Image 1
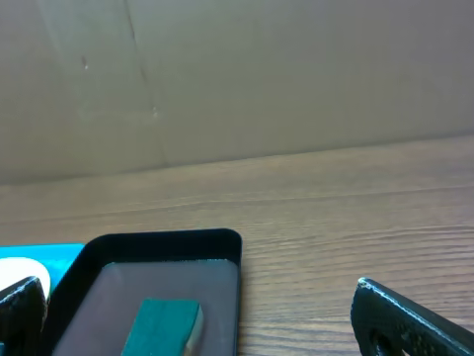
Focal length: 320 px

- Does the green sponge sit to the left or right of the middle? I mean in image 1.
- Left
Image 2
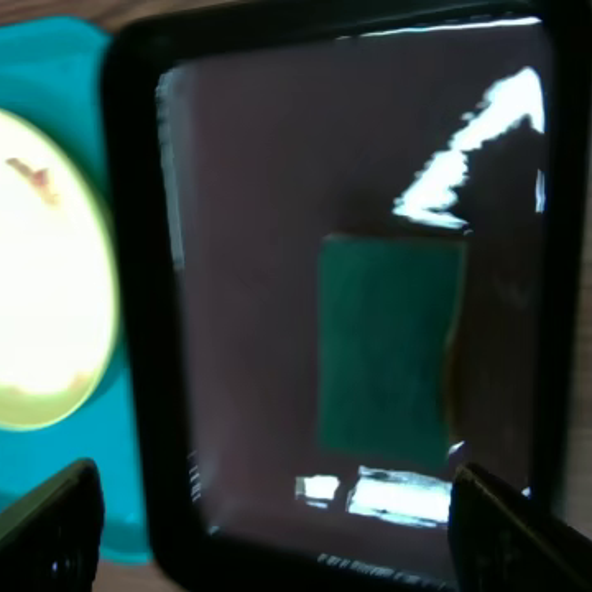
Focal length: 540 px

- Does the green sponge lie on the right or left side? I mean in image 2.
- Right
